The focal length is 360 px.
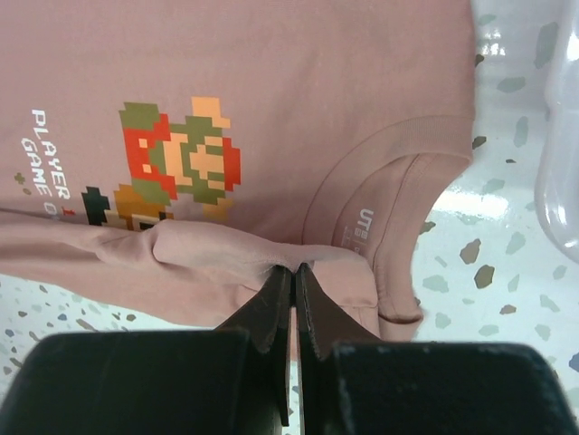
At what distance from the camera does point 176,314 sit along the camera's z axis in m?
0.333

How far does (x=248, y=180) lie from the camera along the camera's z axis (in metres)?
0.260

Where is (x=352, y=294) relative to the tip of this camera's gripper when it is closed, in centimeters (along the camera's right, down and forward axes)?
(4.3, 3.5, 11.7)

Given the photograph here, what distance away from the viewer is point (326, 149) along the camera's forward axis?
0.239 metres

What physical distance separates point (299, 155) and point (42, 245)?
25.9cm

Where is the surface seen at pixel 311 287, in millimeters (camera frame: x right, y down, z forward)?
(5, 20, 108)

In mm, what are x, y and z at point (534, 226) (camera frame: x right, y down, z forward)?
(156, 2, 231)

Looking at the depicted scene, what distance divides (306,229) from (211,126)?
0.100 m

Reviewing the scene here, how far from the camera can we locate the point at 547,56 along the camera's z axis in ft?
0.620

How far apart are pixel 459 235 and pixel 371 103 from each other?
0.358 feet

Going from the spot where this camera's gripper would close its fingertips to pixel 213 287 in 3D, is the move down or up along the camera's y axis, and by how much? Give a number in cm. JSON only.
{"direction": "down", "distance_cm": 3.8}

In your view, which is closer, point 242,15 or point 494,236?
point 242,15

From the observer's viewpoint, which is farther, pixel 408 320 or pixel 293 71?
pixel 408 320

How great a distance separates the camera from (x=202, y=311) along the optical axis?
1.061 feet

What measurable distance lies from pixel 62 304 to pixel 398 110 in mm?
401

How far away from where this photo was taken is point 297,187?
0.254 meters

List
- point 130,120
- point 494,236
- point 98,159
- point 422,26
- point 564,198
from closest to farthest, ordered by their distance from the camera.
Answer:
1. point 422,26
2. point 564,198
3. point 494,236
4. point 130,120
5. point 98,159

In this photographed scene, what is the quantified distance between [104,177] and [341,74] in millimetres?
205

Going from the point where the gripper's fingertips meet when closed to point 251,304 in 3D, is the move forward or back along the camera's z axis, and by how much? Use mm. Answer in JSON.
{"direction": "back", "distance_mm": 55}

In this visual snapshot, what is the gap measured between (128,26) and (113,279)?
211 millimetres

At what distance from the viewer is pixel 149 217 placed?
0.954 ft

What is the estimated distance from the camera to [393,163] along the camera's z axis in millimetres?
231

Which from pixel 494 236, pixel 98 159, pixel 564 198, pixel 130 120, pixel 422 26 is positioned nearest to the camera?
pixel 422 26

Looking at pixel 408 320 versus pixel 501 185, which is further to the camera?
pixel 408 320

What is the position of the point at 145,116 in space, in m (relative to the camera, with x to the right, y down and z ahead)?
(-0.111, -0.078, 0.260)

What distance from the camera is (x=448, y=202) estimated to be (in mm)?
238

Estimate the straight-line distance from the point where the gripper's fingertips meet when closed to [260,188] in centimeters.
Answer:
12.2
